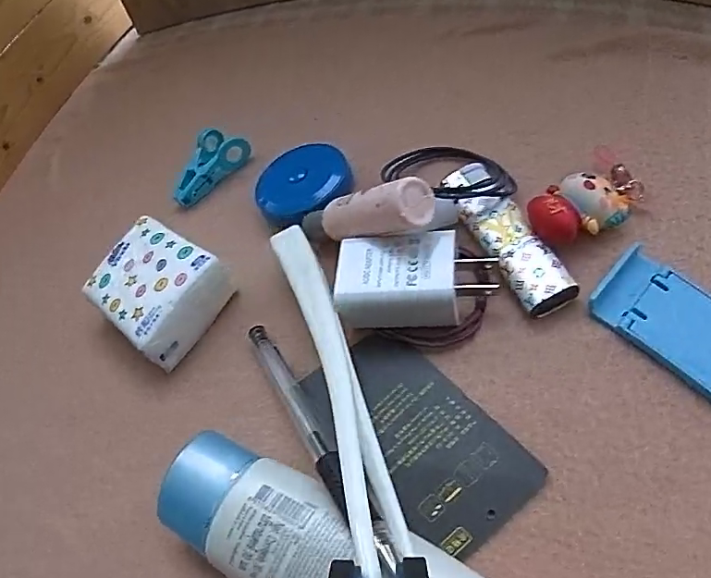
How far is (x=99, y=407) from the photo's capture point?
0.886 feet

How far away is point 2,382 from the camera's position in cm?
31.5

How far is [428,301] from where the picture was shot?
21.3 cm

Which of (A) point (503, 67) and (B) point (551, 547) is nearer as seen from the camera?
(B) point (551, 547)

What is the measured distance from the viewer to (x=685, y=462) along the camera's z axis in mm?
168

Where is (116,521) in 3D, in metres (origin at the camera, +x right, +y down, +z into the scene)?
(-0.112, 0.101, 0.231)

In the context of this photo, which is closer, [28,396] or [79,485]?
[79,485]

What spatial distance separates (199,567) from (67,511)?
90 millimetres

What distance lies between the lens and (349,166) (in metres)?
0.288

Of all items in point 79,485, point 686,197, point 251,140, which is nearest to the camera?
point 686,197

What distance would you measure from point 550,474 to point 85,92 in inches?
20.84

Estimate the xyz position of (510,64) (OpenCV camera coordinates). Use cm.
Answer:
(8.6, -13.4, 30.6)

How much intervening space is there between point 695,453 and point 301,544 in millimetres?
141

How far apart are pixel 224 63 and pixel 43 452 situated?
307 mm

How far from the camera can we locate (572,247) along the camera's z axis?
22.9 centimetres

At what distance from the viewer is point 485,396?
20.6 cm

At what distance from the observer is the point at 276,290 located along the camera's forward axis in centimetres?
26.7

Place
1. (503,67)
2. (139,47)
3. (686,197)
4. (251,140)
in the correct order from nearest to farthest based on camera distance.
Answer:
(686,197) → (503,67) → (251,140) → (139,47)

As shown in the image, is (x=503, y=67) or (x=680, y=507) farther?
(x=503, y=67)

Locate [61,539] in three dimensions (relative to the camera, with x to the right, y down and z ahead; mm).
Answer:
(-149, 115, 236)

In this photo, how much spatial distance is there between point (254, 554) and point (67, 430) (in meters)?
0.156

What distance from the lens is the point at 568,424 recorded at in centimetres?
19.0

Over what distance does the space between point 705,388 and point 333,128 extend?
9.25 inches
